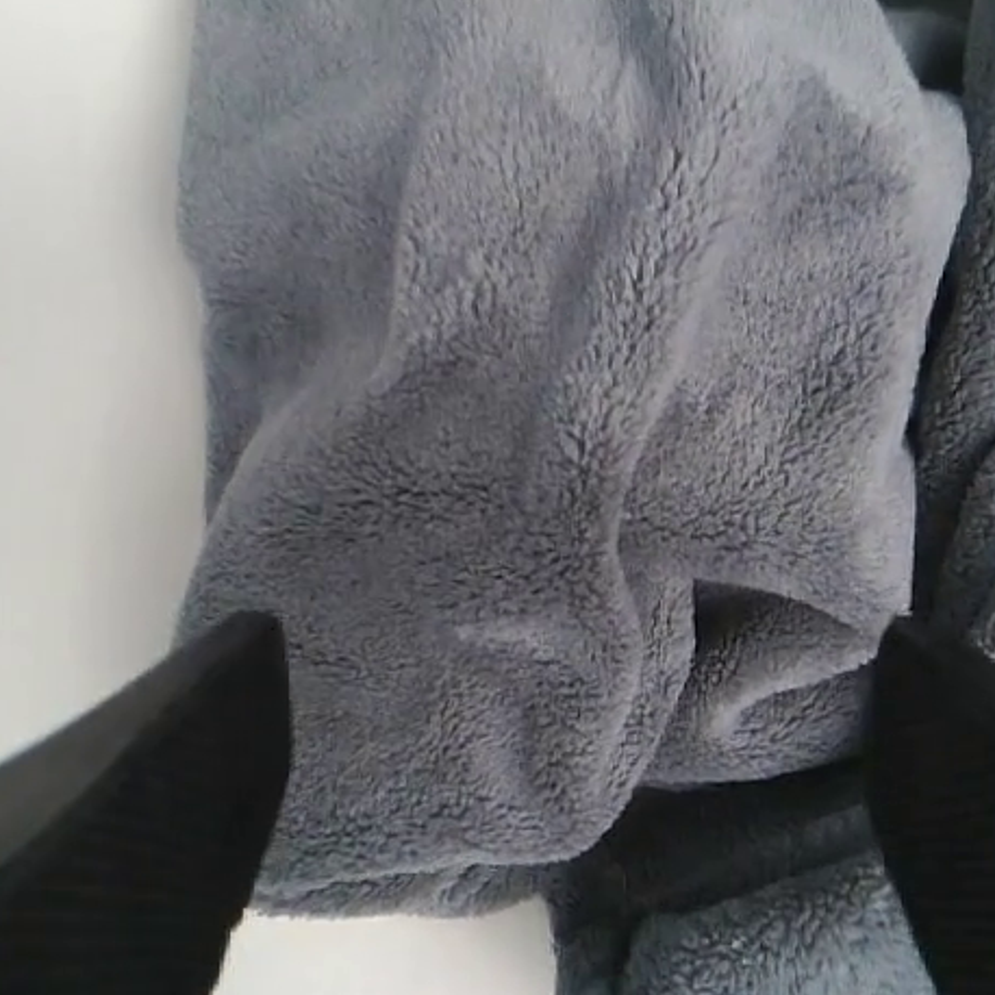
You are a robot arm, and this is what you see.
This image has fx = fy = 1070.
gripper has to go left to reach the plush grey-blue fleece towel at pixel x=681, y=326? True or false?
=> False
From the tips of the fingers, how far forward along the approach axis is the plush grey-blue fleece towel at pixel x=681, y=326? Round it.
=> Approx. 0.07m
